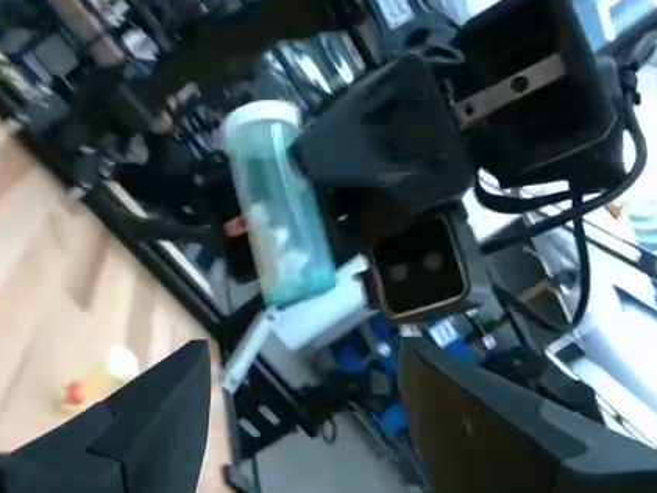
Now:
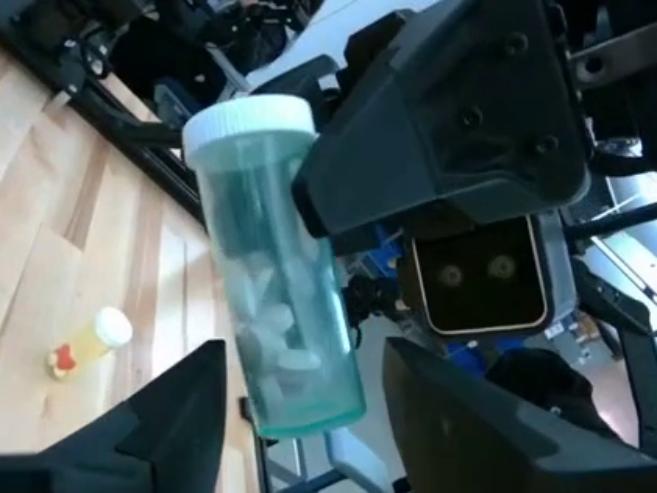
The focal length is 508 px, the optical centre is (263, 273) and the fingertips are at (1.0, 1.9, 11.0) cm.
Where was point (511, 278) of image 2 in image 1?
[440, 267]
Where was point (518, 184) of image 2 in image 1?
[429, 177]
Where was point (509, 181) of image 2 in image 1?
[423, 174]
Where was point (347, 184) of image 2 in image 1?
[322, 154]
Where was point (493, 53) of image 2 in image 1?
[410, 103]
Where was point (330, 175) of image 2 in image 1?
[311, 144]
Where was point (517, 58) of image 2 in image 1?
[422, 103]
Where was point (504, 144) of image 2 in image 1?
[418, 154]
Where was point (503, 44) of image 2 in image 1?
[412, 94]
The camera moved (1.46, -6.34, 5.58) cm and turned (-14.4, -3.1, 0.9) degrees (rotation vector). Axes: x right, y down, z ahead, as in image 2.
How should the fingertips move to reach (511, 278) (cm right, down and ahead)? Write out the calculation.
In image 1: (440, 267)
Lens distortion: small
Corrected for the turn = (440, 267) rotated by (14.4, 3.1, -0.9) degrees = (478, 131)
Disparity in y = 131 - 278 = -147 px
Pixels from centre = 131 - 273 = -142 px
Depth = (focal length × move down - pixels from centre × move ahead) / disparity = (508 × (-6.34) - (-142) × 5.58) / (-147) = (-3220.72 - (-792.36)) / (-147) = -2428.36 / (-147) = 16.5 cm
Right of the camera = (x - centre x) × depth / focal length = (511 - 263) × 16.5 / 508 = 8.1 cm
Down from the camera = (y - centre y) × depth / focal length = (278 - 273) × 16.5 / 508 = 0.2 cm
Offset = (right, down, depth) - fingertips = (8.1, 0.2, 16.5) - (1.0, 1.9, 11.0) = (7.1, -1.7, 5.5) cm
Between the fingers? no
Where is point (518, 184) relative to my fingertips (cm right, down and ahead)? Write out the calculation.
In image 1: (429, 177)
Lens distortion: small
Corrected for the turn = (429, 177) rotated by (14.4, 3.1, -0.9) degrees = (473, 28)
Disparity in y = 28 - 184 = -156 px
Pixels from centre = 28 - 273 = -245 px
Depth = (focal length × move down - pixels from centre × move ahead) / disparity = (508 × (-6.34) - (-245) × 5.58) / (-156) = (-3220.72 - (-1367.1)) / (-156) = -1853.62 / (-156) = 11.9 cm
Right of the camera = (x - centre x) × depth / focal length = (518 - 263) × 11.9 / 508 = 6.0 cm
Down from the camera = (y - centre y) × depth / focal length = (184 - 273) × 11.9 / 508 = -2.1 cm
Offset = (right, down, depth) - fingertips = (6.0, -2.1, 11.9) - (1.0, 1.9, 11.0) = (5.0, -4.0, 0.9) cm
Between the fingers? no
